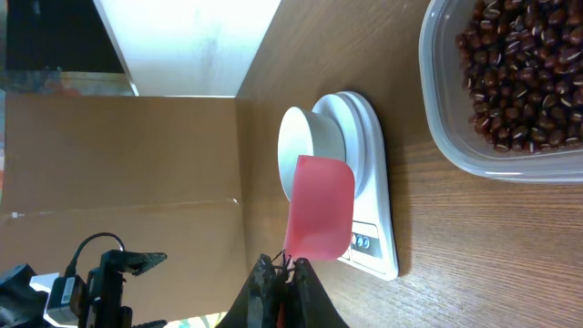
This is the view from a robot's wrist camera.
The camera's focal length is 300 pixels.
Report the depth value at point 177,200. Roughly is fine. 108 centimetres
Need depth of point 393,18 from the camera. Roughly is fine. 31 centimetres
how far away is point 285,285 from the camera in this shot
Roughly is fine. 8 centimetres
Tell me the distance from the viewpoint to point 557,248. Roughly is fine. 18 centimetres
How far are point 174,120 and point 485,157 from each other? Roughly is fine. 112 centimetres
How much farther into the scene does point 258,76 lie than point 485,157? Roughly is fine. 69 centimetres
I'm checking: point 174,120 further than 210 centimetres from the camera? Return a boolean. False
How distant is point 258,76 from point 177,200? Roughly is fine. 55 centimetres
